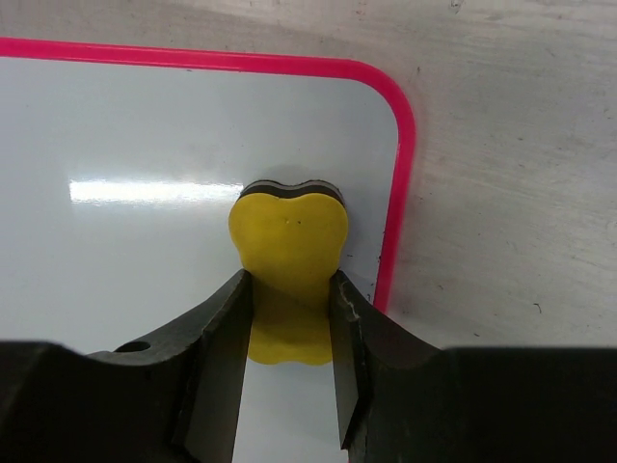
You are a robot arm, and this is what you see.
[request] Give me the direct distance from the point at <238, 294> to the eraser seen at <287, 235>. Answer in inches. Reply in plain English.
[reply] 1.1 inches or so.
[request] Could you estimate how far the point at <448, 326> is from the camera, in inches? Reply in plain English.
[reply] I'd say 5.9 inches.
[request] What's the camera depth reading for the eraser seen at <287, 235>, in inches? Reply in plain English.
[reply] Somewhere near 5.1 inches.
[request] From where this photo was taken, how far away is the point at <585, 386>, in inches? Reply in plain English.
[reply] The point at <585, 386> sits about 1.3 inches away.
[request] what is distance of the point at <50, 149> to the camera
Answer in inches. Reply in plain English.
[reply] Maybe 6.2 inches.
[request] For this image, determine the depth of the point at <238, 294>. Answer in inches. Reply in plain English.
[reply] That's 4.5 inches.
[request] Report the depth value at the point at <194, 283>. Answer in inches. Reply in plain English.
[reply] Depth: 7.0 inches.
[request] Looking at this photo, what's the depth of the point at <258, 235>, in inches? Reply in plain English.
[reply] Maybe 5.1 inches.
